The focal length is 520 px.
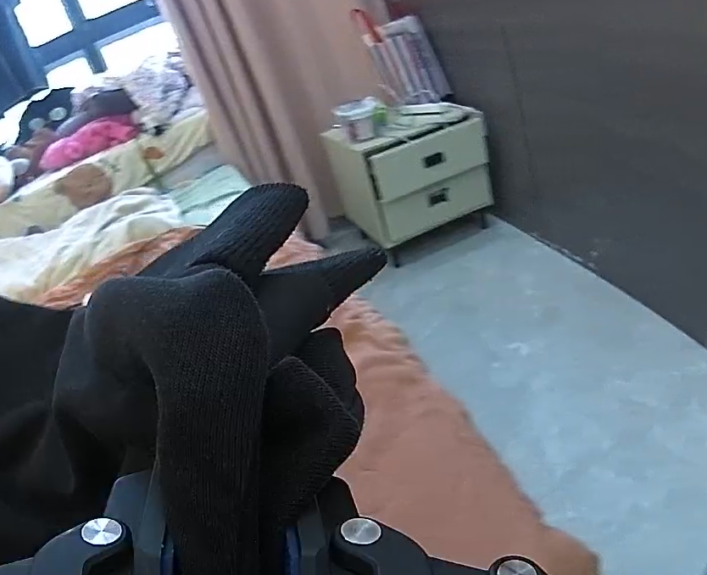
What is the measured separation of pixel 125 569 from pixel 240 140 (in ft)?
5.84

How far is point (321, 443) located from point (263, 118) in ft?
5.69

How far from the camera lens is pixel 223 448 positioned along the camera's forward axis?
2.99 inches

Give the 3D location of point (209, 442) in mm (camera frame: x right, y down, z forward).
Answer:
(-21, 24, 75)

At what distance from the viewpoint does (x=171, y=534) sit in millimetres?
73

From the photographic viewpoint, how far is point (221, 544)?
0.07 m

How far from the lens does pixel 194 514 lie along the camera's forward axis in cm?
7.3

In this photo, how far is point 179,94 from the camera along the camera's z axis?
1.77m

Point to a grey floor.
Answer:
[576, 371]

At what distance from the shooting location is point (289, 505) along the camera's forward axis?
0.08m

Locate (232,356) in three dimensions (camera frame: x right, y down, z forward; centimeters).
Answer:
(-1.9, 1.1, 8.1)

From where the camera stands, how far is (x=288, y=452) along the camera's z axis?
3.48 inches

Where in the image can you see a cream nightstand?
(423, 176)

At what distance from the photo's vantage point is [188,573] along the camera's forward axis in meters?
0.07

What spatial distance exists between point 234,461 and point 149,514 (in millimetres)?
19

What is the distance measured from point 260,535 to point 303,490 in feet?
0.04
